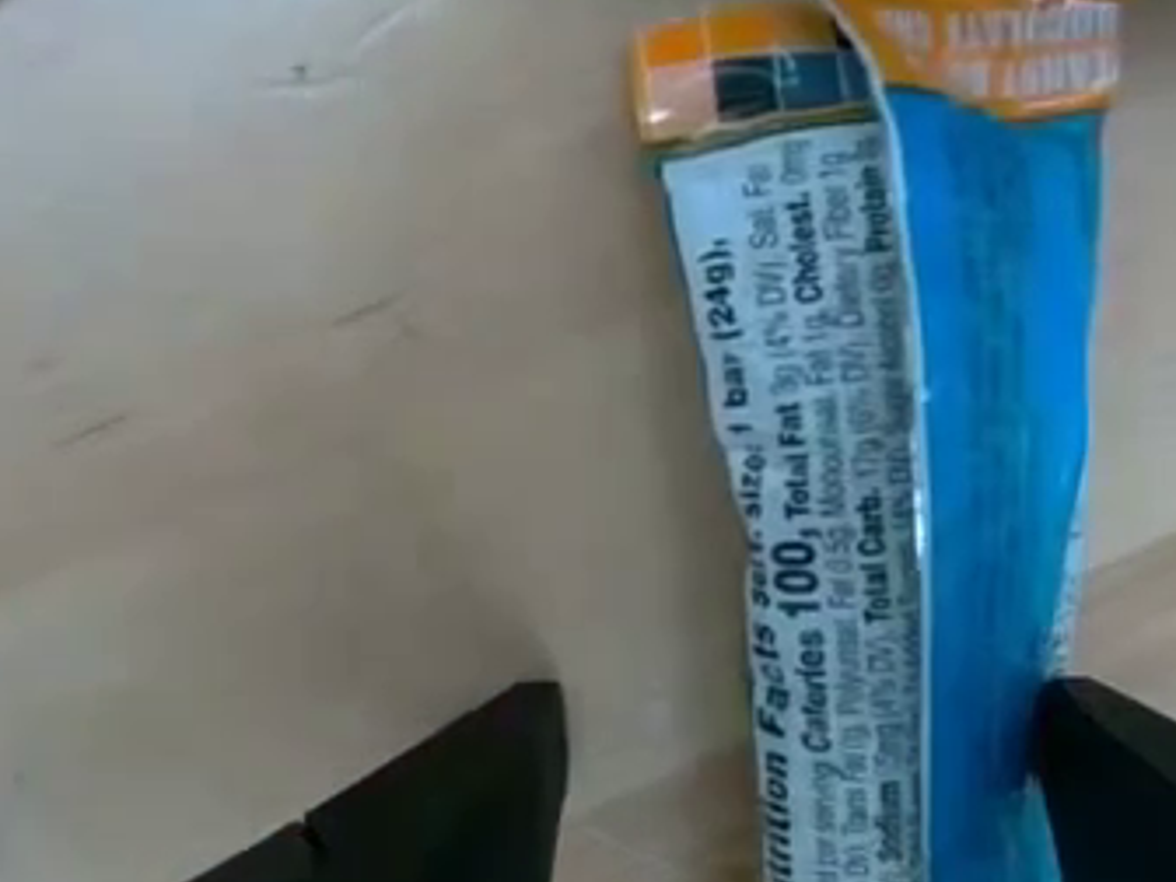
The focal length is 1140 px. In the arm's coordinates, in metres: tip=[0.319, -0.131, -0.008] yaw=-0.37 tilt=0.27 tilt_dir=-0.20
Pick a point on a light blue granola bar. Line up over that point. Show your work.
Light blue granola bar: pixel (901, 565)
Going straight down, the gripper lands at: (809, 737)
Error right in the picture ≈ 0.003 m
Error up in the picture ≈ 0.022 m
Picture right, in the arm's axes = (cos(yaw), sin(yaw)) = (cos(-0.37), sin(-0.37)) = (0.932, -0.362)
Picture up, in the arm's axes = (-sin(yaw), cos(yaw)) = (0.362, 0.932)
Move = error right · picture right + error up · picture up = 0.003 · (0.932, -0.362) + 0.022 · (0.362, 0.932) = (0.011, 0.019) m
Goal = tip + move = (0.319, -0.131) + (0.011, 0.019) = (0.330, -0.112) m
Length of the move = √(0.011² + 0.019²) = 0.022 m
Lined up before moving (within 0.02 m)? 0.022 ≥ 0.02, so no
